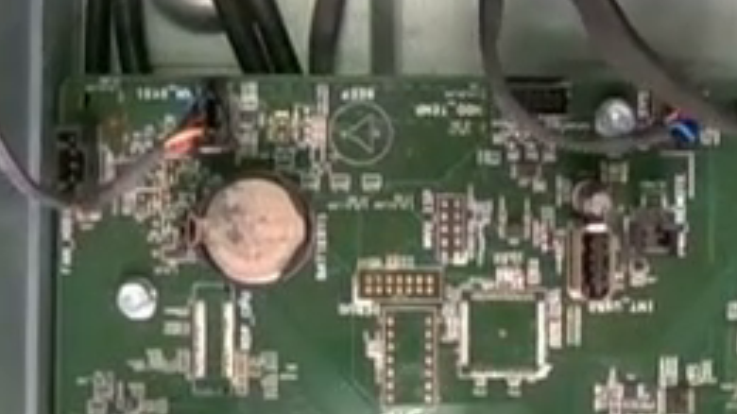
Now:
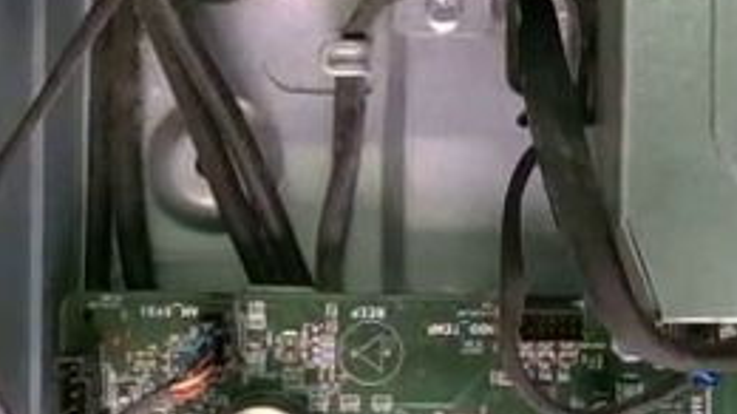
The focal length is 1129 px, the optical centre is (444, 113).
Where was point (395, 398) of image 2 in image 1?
[384, 177]
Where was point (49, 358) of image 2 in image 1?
[48, 126]
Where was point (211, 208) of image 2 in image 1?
[207, 7]
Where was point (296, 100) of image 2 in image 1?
out of view
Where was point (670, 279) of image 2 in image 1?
out of view
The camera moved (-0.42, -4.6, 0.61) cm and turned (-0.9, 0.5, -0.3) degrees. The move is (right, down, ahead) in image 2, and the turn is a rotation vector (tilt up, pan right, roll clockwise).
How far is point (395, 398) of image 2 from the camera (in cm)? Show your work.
Same point in image 1: (384, 177)
Lens distortion: small
Corrected for the turn = (384, 177) rotated by (0.9, -0.5, 0.3) degrees = (374, 159)
Parallax in y = 159 - 398 = -239 px
Pixels from centre = 159 - 113 = 46 px
Depth = (focal length * move down - pixels from centre * move ahead) / parallax = (1129 * (-4.6) - 46 * 0.61) / (-239) = (-5193.4 - 28.06) / (-239) = -5221.46 / (-239) = 21.8 cm
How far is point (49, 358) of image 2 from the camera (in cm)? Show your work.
Same point in image 1: (48, 126)
Lens distortion: small
Corrected for the turn = (48, 126) rotated by (0.9, -0.5, 0.3) degrees = (37, 106)
Parallax in y = 106 - 358 = -252 px
Pixels from centre = 106 - 113 = -7 px
Depth = (focal length * move down - pixels from centre * move ahead) / parallax = (1129 * (-4.6) - (-7) * 0.61) / (-252) = (-5193.4 - (-4.27)) / (-252) = -5189.13 / (-252) = 20.6 cm
